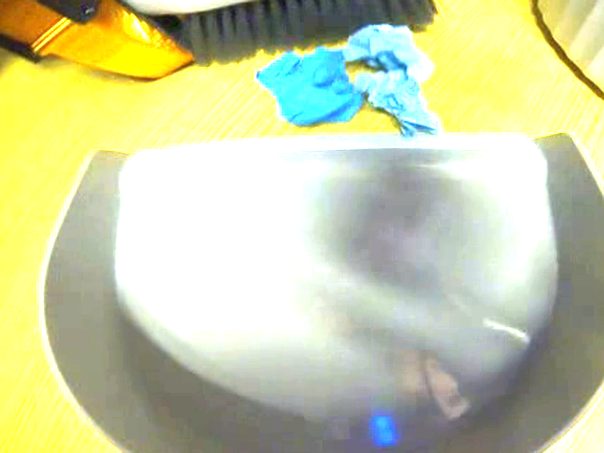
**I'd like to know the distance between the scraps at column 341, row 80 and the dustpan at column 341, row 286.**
12.5 cm

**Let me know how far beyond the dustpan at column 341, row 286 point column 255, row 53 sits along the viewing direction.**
7.4 cm

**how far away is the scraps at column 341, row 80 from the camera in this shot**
22.3 cm

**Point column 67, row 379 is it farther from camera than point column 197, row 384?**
nope

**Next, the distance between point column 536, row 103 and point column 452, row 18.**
8.8 cm

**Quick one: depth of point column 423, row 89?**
23.0 cm

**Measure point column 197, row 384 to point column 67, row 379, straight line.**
5.3 cm

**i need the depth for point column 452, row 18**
25.0 cm

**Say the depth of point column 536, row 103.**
21.9 cm

